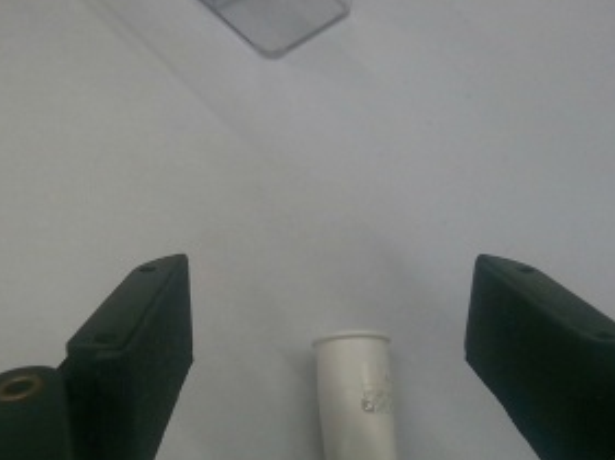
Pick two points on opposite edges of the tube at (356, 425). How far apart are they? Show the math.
Actual size ≈ 2.3 cm
Opposite edges: (320, 428), (395, 423)
Apparent size = √((395 - 320)² + (428 - 423)²) = 75 px
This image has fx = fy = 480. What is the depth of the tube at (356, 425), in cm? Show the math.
Distance from the camera = focal length × actual size / apparent size = 480 × 2.3 / 75 = 14.7 cm
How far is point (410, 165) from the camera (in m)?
0.210
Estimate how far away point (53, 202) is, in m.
0.191
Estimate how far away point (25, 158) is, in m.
0.198
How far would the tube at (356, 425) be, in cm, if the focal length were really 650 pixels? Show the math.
Distance from the camera = focal length × actual size / apparent size = 650 × 2.3 / 75 = 19.9 cm
